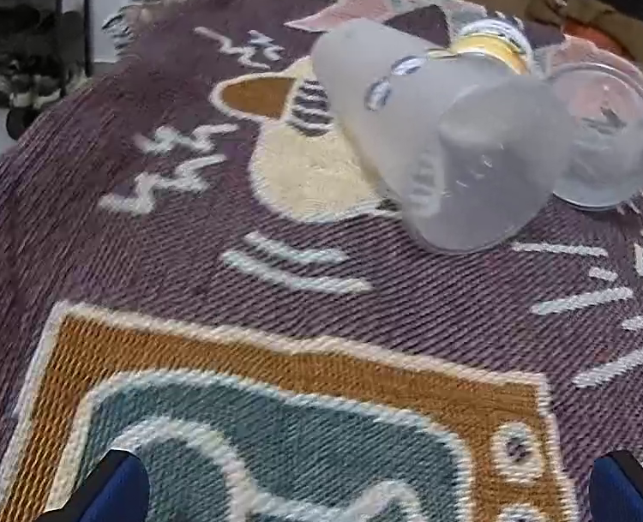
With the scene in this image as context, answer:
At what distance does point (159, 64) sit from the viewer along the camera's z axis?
0.896 feet

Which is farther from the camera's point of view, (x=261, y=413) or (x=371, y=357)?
(x=371, y=357)

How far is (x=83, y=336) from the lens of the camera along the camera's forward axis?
0.17 metres

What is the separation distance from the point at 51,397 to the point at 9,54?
72.67 inches

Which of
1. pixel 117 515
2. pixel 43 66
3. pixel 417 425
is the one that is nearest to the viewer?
pixel 117 515

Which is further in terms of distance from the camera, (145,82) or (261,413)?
(145,82)

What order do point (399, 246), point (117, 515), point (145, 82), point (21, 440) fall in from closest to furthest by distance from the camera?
1. point (117, 515)
2. point (21, 440)
3. point (399, 246)
4. point (145, 82)

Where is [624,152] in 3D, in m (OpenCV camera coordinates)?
(0.172, -0.066, 0.263)

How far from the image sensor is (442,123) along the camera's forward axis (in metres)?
0.19

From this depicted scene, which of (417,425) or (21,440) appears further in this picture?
(417,425)

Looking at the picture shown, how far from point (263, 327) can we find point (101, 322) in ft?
0.19

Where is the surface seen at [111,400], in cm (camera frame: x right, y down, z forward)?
(-6.7, 4.3, 15.3)

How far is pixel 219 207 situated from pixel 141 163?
45mm

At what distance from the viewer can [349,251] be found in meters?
0.22

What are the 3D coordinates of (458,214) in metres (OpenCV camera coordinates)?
(0.059, -0.020, 0.222)

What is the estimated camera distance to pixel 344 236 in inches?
9.10

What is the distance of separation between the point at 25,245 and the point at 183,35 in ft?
0.69

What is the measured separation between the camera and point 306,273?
211mm

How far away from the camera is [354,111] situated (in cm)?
25.3

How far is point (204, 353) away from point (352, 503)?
6.9cm

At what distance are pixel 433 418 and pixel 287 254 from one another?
0.09 metres

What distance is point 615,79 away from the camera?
0.814 feet

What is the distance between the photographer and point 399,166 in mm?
209
